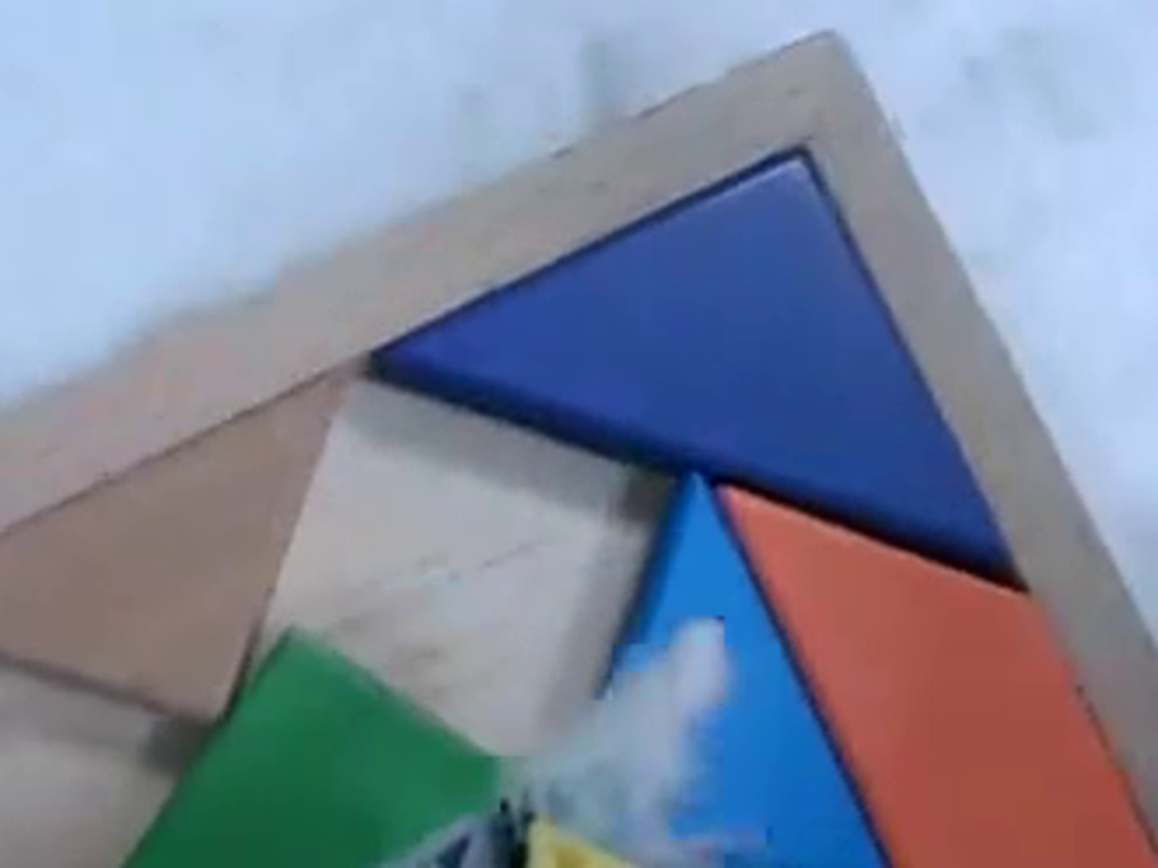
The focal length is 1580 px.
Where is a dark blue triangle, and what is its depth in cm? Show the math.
Pixel: (701, 344)
Endpoints: (689, 473), (787, 155)
Size in the image = √((787 - 689)² + (473 - 155)²) = 333 px
Actual size ≈ 3.5 cm
Depth = focal length · actual size / size in the image = 1580 · 3.5 / 333 = 16.6 cm
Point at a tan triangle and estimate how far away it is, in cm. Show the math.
Pixel: (141, 572)
Endpoints: (94, 488), (206, 718)
Size in the image = √((206 - 94)² + (718 - 488)²) = 256 px
Actual size ≈ 2.4 cm
Depth = focal length · actual size / size in the image = 1580 · 2.4 / 256 = 14.8 cm
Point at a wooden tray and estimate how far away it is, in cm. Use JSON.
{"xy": [281, 337], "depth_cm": 15.2}
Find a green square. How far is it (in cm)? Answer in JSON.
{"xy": [281, 817], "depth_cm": 14.9}
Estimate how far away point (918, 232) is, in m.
0.16
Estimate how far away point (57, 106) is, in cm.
16.2
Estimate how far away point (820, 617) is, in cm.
15.5
